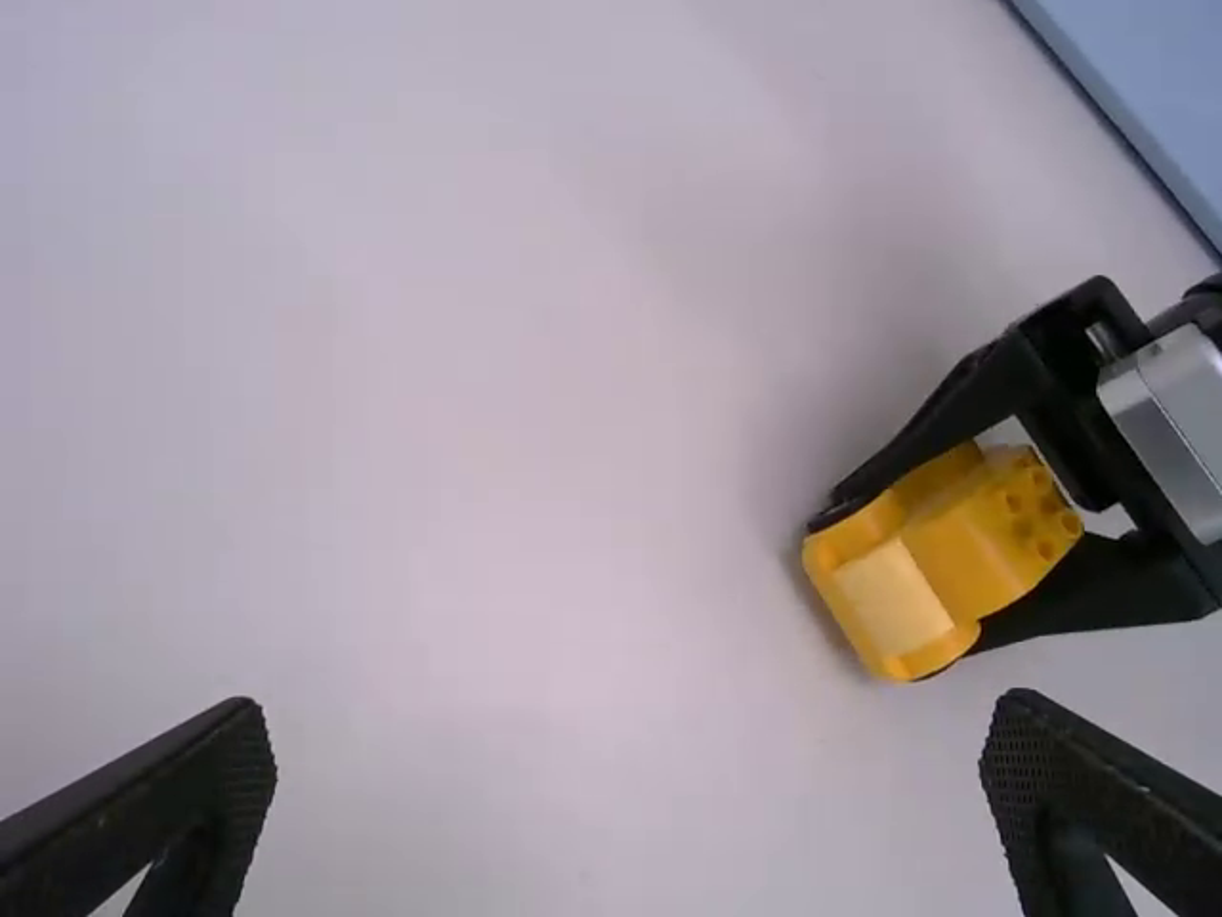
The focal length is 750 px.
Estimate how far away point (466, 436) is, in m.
0.23
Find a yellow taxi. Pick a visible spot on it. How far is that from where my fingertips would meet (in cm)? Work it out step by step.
Where the fingertips would meet: pixel (631, 736), depth ≈ 9.5 cm
Yellow taxi: pixel (946, 551), depth ≈ 22.1 cm
Forward = object depth - fingertip depth = 22.1 - 9.5 = 12.6 cm
Right of the fingertips ≈ 9.4 cm
Down from the fingertips ≈ -0.9 cm
Straight-line distance = sqrt(forward^2 + right^2 + down^2) = sqrt(12.6^2 + 9.4^2 + (-0.9)^2) = 15.7 cm
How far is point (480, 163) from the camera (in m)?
0.26
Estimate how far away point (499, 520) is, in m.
0.22
